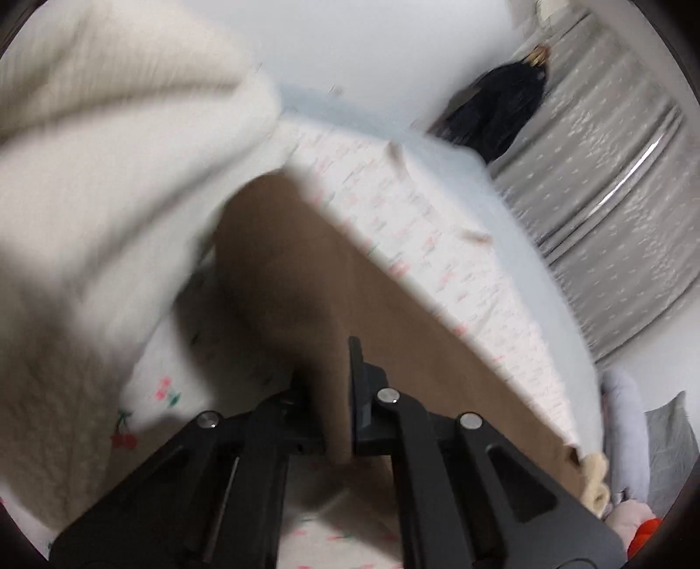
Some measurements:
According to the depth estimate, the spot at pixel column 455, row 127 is 1.7 m from the camera.
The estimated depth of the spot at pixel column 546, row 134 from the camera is 1.4 m.
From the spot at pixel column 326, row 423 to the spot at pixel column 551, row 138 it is 2.4 m.
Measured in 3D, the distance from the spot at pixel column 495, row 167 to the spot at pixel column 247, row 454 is 2.3 m.
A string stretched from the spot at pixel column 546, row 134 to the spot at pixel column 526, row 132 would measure 0.2 m.
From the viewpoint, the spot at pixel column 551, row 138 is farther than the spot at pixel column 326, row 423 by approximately 1.3 m.
